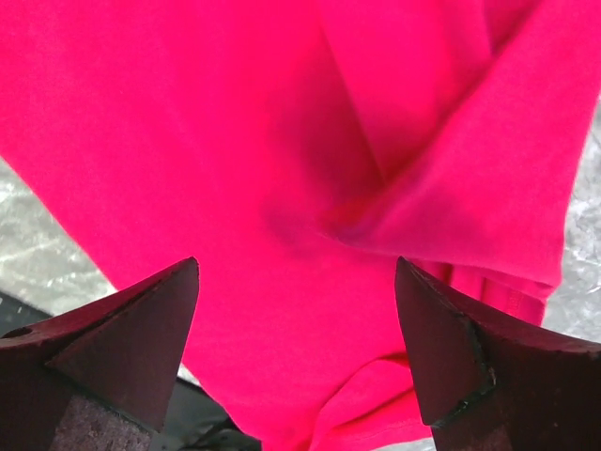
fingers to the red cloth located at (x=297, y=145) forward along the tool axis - 6.7 cm
